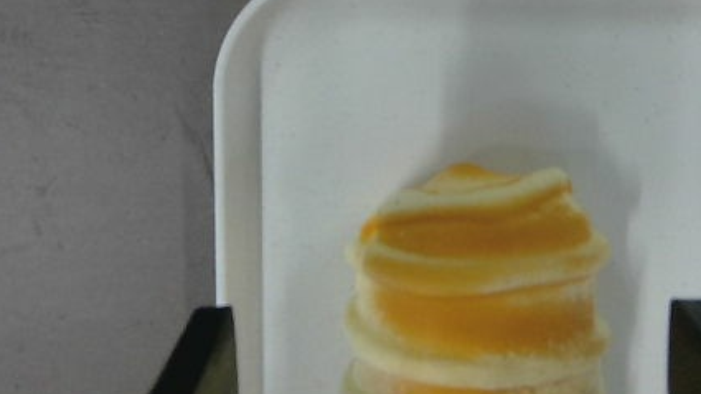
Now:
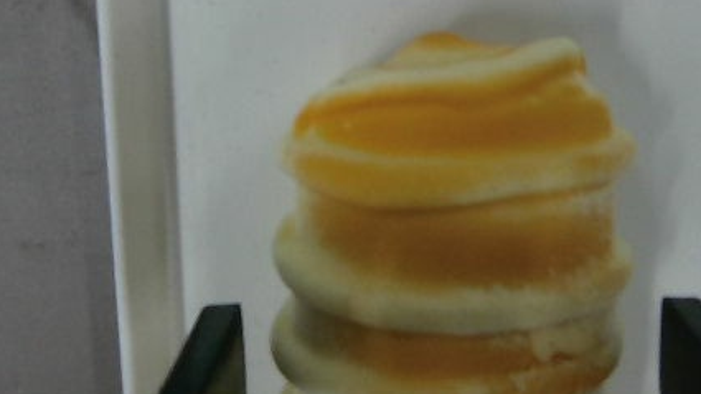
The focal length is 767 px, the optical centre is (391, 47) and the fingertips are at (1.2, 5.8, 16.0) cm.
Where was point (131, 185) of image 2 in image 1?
[232, 276]
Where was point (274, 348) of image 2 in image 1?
out of view
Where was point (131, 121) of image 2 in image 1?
[232, 227]
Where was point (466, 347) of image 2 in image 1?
out of view
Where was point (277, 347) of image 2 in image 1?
out of view
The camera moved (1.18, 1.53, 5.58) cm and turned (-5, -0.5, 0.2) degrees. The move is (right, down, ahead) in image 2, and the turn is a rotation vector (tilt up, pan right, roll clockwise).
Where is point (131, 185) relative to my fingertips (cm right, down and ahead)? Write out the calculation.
Match in image 1: (232, 276)
Lens distortion: small
With the camera's turn undone = (232, 276) rotated by (5, 0.5, -0.2) degrees = (243, 205)
Parallax in x = 243 − 131 = 112 px
Pixels from centre = 243 − 391 = -148 px
Depth = (focal length × move right − pixels from centre × move ahead) ÷ parallax = (767 × 1.18 − (-148) × 5.58) ÷ 112 = (905.06 − (-825.84)) ÷ 112 = 1730.9 ÷ 112 = 15.5 cm
Right of the camera = (x − centre x) × depth ÷ focal length = (131 − 391) × 15.5 ÷ 767 = -5.3 cm
Down from the camera = (y − centre y) × depth ÷ focal length = (185 − 47) × 15.5 ÷ 767 = 2.8 cm
Offset = (right, down, depth) − fingertips = (-5.3, 2.8, 15.5) − (1.2, 5.8, 16.0) = (-6.5, -3.0, -0.5) cm
Is that point where the fingertips would close? no
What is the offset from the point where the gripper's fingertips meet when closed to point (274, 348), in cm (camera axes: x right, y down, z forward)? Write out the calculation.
Match in image 1: out of view, so can't triangulate
Estimated depth ≈ 14.1 cm
Right of the camera = (x − centre x) × depth ÷ focal length = (274 − 391) × 14.1 ÷ 767 = -2.2 cm
Down from the camera = (y − centre y) × depth ÷ focal length = (348 − 47) × 14.1 ÷ 767 = 5.5 cm
Offset = (right, down, depth) − fingertips = (-2.2, 5.5, 14.1) − (1.2, 5.8, 16.0) = (-3.4, -0.3, -1.9) cm
Is that point where the fingertips would close? maybe
